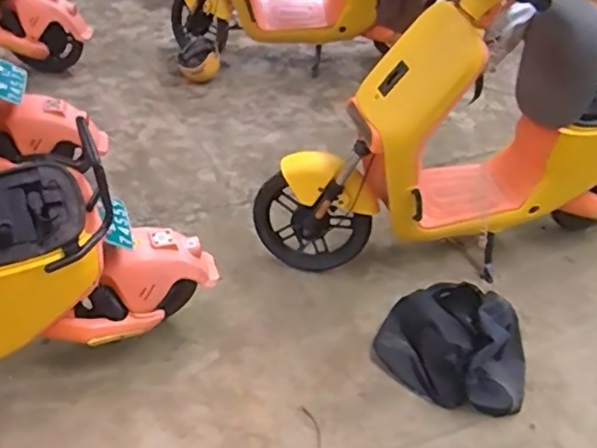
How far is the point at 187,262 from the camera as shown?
1.522m

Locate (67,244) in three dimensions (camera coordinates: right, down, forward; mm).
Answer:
(-466, 42, 1172)

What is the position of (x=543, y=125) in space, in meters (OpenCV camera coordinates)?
(0.697, -0.281, 1.784)

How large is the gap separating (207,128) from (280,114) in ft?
1.235

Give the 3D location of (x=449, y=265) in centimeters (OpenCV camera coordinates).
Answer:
(51.5, 14.5, 211.1)

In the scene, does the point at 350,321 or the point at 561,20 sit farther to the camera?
the point at 350,321

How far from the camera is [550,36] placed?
1715mm

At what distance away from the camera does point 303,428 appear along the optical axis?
1592 mm

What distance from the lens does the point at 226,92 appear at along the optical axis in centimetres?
276.5

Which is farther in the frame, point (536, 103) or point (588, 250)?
point (588, 250)

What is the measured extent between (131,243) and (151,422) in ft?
1.626

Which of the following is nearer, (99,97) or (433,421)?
(433,421)

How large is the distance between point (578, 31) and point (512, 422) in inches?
40.82

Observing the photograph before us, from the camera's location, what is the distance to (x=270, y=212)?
6.323 feet

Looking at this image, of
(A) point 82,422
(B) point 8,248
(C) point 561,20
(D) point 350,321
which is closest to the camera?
(B) point 8,248

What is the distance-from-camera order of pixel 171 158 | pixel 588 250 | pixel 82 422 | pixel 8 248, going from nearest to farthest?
1. pixel 8 248
2. pixel 82 422
3. pixel 588 250
4. pixel 171 158

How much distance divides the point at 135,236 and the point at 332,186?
1.979ft

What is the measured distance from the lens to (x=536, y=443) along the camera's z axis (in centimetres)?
159.2

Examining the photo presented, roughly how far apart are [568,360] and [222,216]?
46.79 inches

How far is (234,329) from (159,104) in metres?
1.296

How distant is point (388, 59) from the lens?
163.2 centimetres

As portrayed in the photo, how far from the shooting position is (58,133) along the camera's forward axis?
6.136ft

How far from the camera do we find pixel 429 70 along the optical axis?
5.034ft
